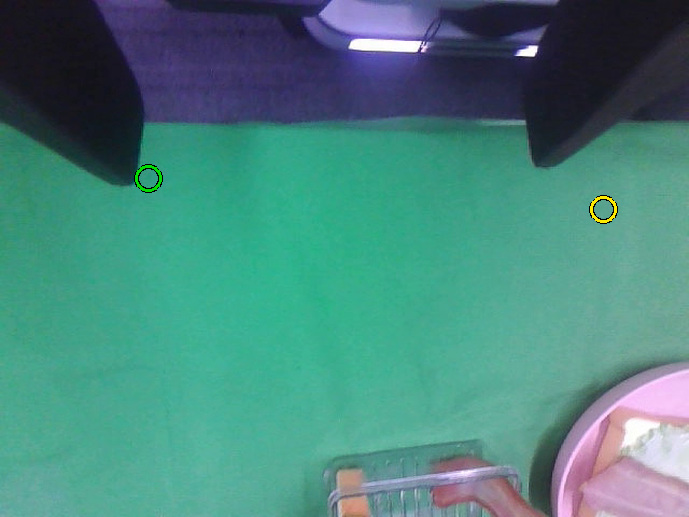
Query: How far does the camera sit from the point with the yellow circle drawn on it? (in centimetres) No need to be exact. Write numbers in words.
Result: Thirty-eight centimetres.
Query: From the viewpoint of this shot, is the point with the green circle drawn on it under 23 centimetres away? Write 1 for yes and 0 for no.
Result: 0
